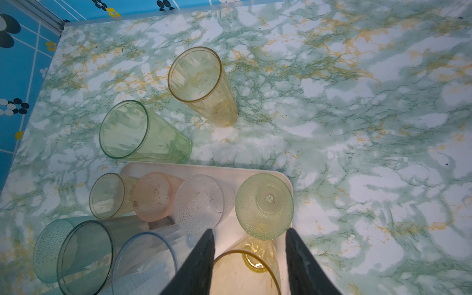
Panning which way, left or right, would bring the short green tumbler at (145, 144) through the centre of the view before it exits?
left
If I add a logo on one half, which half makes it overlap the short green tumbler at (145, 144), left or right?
left
